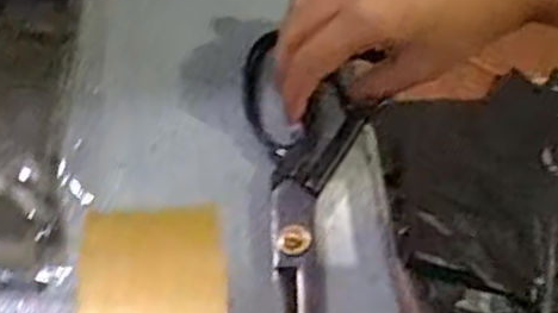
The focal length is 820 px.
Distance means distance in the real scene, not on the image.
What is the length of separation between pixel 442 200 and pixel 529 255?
0.430ft

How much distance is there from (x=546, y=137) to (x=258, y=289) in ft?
3.028

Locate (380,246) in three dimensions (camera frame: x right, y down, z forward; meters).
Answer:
(0.052, 0.047, 0.425)

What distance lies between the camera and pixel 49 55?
1.534 ft

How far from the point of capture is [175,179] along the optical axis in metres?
0.435

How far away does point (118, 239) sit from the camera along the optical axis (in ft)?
0.941

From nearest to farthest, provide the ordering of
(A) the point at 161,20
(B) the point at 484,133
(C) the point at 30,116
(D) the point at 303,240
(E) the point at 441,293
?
(D) the point at 303,240 → (C) the point at 30,116 → (A) the point at 161,20 → (E) the point at 441,293 → (B) the point at 484,133

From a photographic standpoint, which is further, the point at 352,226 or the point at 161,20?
the point at 161,20

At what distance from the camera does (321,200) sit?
43.4cm

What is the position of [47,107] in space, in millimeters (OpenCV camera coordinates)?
(-129, -27, 447)

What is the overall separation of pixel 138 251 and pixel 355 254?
0.165 m

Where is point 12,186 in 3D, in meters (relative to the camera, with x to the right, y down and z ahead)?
(-0.138, 0.015, 0.412)

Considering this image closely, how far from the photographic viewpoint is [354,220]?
430mm

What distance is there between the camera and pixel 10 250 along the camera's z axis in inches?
15.50

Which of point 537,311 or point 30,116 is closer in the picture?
point 30,116

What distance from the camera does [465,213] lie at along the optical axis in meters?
1.127

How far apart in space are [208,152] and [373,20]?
0.116 metres

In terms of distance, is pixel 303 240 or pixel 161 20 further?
pixel 161 20

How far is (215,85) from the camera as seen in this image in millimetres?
473

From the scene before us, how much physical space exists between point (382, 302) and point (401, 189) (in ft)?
2.322

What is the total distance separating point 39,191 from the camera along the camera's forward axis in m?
0.414

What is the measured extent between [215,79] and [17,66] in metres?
0.113

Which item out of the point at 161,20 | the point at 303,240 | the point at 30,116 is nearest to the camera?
the point at 303,240
